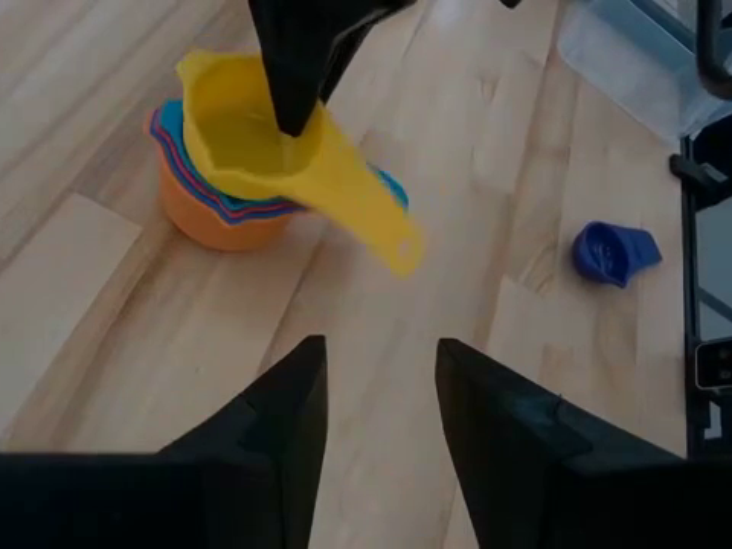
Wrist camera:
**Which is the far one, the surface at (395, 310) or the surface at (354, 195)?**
The surface at (395, 310)

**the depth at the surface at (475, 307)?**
~356mm

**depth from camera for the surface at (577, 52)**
~543mm

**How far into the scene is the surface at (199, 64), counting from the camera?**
~227mm

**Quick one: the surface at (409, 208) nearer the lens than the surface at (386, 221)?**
No

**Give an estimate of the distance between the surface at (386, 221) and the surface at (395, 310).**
~79mm

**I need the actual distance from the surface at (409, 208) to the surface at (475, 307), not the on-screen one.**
~86mm

